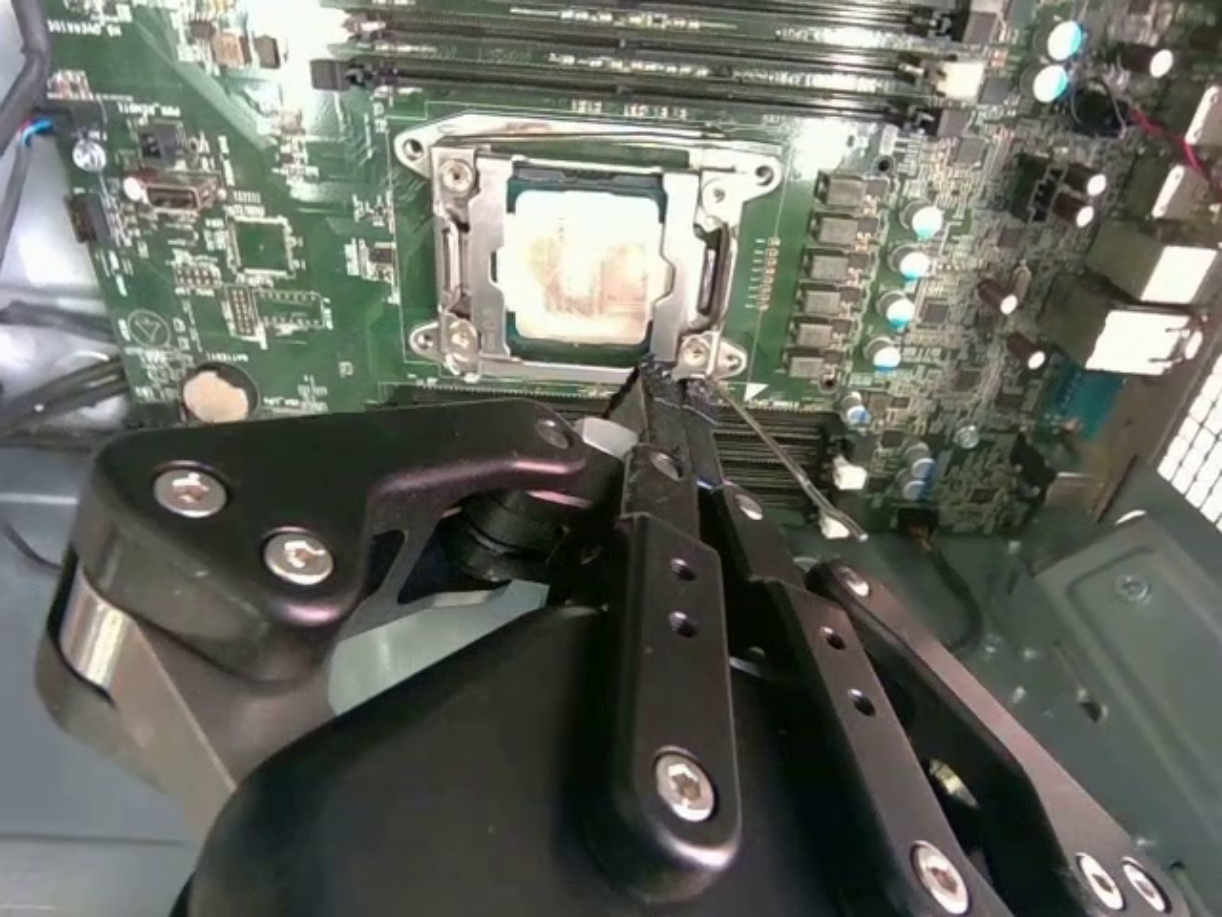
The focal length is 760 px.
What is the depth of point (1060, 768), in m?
0.092
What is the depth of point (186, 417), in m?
0.246
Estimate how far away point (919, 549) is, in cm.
26.0
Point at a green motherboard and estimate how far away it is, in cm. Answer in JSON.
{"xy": [350, 205], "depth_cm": 20.8}
